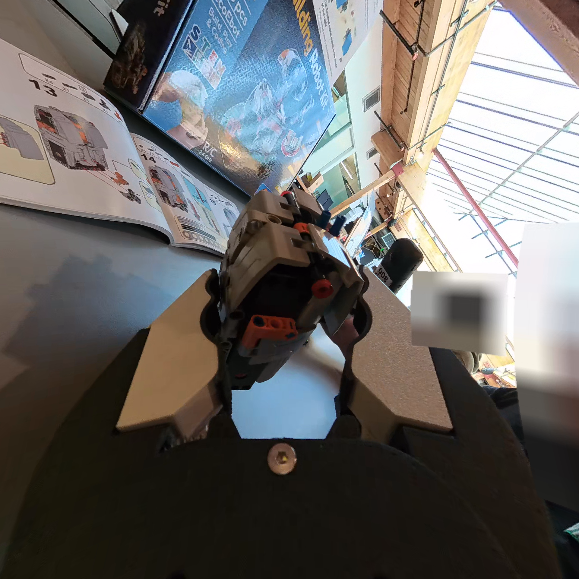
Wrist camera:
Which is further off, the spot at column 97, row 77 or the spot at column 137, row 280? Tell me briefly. The spot at column 97, row 77, I'd say.
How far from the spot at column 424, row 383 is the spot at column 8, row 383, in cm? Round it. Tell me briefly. Roughly 14 centimetres.
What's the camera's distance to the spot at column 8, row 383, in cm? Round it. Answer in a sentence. The camera is 8 centimetres from the spot at column 8, row 383.
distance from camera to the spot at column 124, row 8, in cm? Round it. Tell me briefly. Maybe 45 centimetres.
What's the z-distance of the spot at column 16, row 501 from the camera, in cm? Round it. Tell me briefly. Estimated at 7 centimetres.
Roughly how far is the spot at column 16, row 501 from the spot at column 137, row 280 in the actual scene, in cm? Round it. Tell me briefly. 11 centimetres
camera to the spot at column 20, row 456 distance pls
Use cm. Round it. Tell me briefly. 8 centimetres, roughly.
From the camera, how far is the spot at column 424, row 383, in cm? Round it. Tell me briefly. Roughly 7 centimetres.
